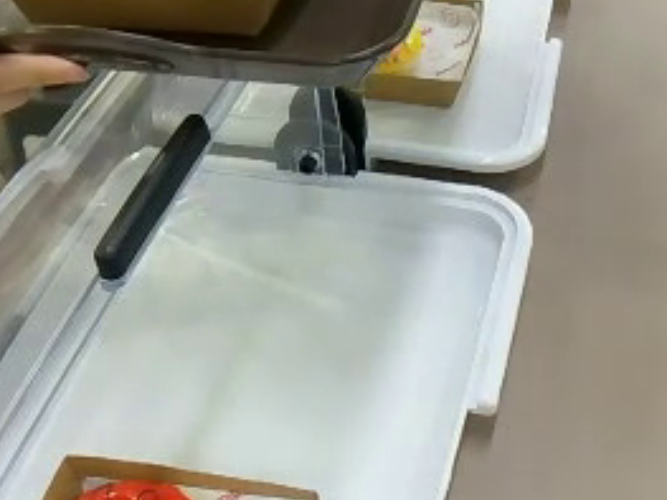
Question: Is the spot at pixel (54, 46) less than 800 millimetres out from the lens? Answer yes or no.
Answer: yes

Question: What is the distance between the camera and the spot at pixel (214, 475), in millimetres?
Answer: 454 millimetres

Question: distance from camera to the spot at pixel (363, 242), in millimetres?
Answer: 610 millimetres

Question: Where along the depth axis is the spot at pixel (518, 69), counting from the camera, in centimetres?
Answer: 74.4 centimetres

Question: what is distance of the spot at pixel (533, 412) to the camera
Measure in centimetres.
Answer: 51.4 centimetres

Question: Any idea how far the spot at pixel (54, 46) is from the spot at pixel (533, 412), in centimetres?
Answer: 32.5 centimetres

